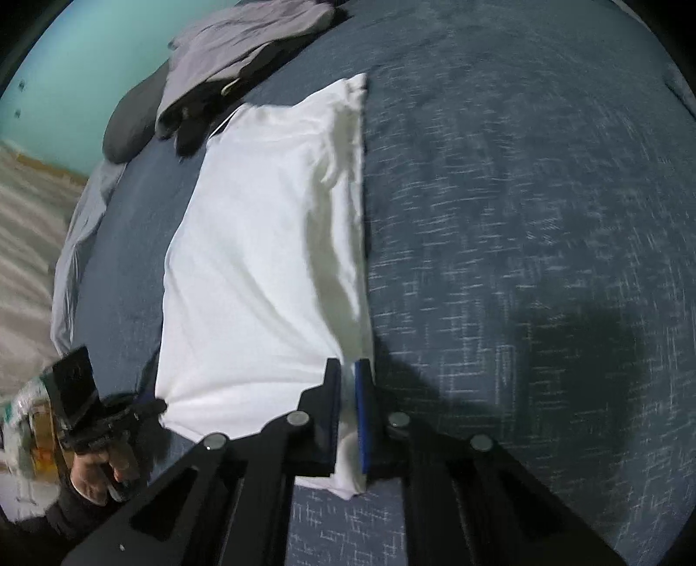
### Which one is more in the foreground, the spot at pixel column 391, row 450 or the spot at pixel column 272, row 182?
spot at pixel column 391, row 450

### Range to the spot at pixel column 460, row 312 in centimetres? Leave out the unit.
13.0

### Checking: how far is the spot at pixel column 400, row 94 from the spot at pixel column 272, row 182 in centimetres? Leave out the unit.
14.7

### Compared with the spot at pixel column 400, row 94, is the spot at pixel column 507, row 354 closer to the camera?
yes

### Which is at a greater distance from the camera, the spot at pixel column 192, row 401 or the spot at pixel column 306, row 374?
spot at pixel column 192, row 401

